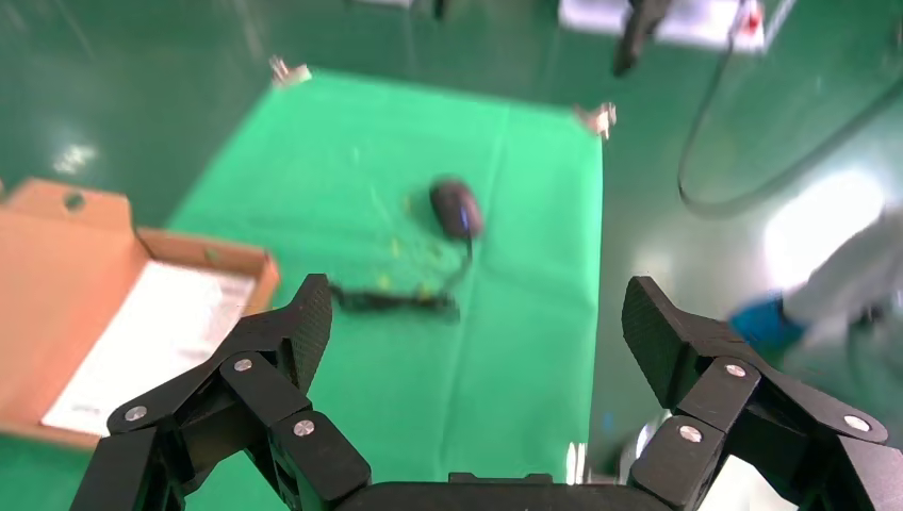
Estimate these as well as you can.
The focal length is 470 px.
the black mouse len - 0.085 meters
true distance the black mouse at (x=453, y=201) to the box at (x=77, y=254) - 0.451 meters
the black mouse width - 0.054 meters
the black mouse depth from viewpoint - 0.586 meters
